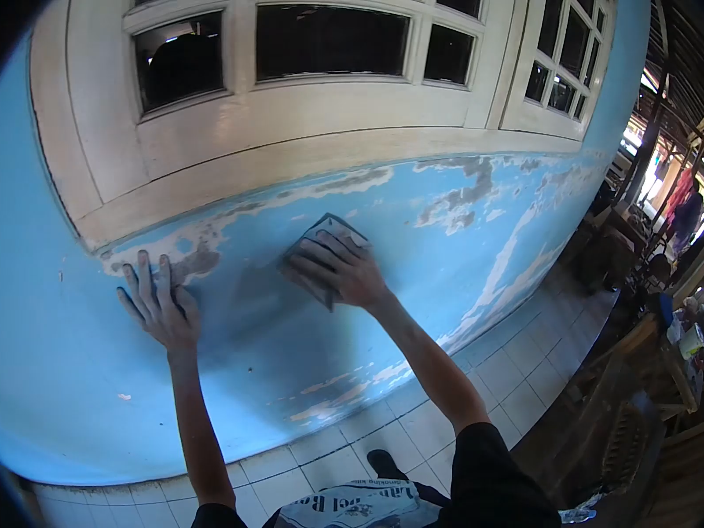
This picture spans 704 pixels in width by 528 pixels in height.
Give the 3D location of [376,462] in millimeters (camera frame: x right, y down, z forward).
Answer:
(111, 1032, 1128)

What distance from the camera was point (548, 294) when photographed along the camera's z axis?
1883 millimetres

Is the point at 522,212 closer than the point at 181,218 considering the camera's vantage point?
No

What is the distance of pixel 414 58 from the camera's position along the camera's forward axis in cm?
23.5

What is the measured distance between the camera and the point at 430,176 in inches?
14.93

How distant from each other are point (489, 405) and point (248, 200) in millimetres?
1738

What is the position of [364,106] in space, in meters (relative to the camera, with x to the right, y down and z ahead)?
(0.011, -0.169, 0.256)

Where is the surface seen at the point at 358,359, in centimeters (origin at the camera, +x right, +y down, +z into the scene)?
(1.8, 28.6, 77.3)

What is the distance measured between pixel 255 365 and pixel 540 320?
2.142m

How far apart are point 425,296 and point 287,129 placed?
1.881 feet

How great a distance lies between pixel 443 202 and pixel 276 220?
28.6cm

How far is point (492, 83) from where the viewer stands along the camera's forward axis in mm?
297

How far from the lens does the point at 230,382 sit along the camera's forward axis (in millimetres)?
515

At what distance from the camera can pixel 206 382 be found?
47.0 centimetres

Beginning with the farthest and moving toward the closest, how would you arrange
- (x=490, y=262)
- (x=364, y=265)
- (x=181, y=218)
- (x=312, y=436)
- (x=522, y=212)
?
(x=312, y=436), (x=490, y=262), (x=522, y=212), (x=364, y=265), (x=181, y=218)

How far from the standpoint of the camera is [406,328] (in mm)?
404

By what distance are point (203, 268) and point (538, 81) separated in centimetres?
63.6

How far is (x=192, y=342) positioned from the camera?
31.7cm

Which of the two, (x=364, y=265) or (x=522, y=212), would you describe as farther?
(x=522, y=212)

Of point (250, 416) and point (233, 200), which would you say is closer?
point (233, 200)

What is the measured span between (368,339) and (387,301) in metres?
0.310

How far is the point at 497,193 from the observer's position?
20.05 inches

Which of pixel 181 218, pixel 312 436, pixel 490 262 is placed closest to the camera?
pixel 181 218
